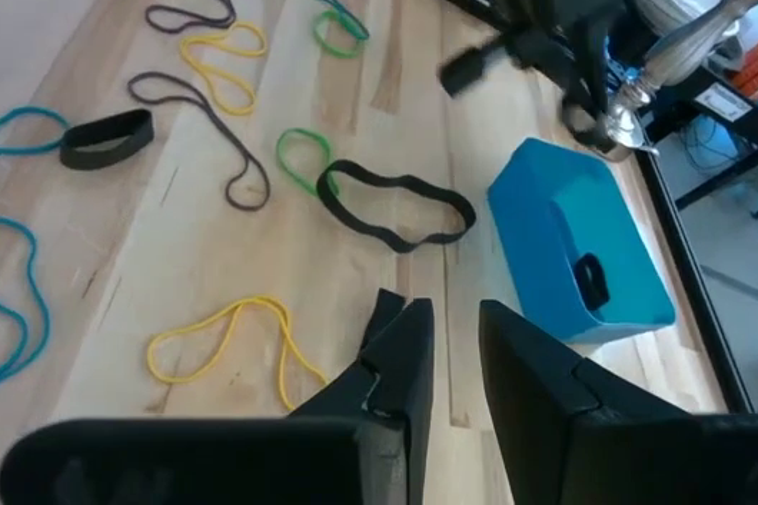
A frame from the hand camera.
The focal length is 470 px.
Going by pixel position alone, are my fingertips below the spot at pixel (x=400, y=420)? No
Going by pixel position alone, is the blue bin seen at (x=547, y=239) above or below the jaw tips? Above
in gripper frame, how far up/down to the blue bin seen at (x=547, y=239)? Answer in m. Down: 0.077 m
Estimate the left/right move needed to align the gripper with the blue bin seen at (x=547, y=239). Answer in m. Right: 0.093 m
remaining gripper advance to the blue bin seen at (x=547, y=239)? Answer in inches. Roughly 10.6 in
